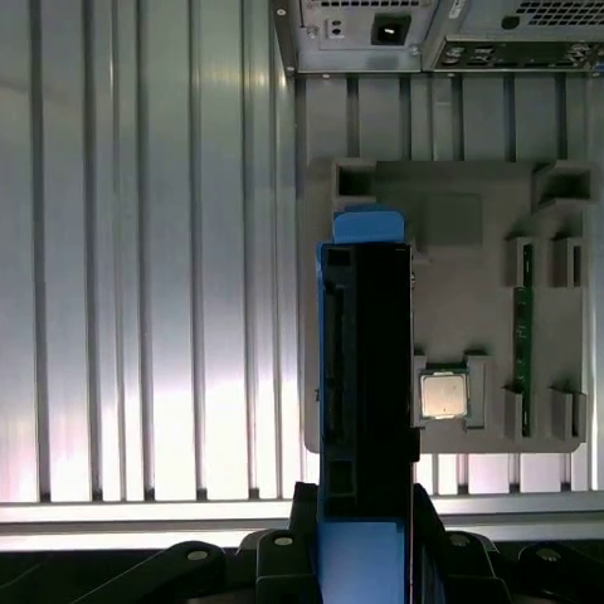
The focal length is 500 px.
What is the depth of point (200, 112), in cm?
37.2
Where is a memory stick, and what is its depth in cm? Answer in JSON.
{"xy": [521, 340], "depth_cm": 36.4}
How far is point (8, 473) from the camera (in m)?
0.377
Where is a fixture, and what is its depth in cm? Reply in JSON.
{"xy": [461, 225], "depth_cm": 36.9}
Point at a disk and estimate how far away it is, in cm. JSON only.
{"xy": [368, 378], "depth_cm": 12.3}
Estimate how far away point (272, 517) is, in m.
0.376
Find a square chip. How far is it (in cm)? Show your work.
Pixel: (446, 395)
Opposite edges: (442, 371), (444, 417)
Size in pixels = √((444 - 442)² + (417 - 371)²) = 46 px
Physical size ≈ 3.4 cm
Depth = focal length · physical size / size in pixels = 500 · 3.4 / 46 = 37.0 cm
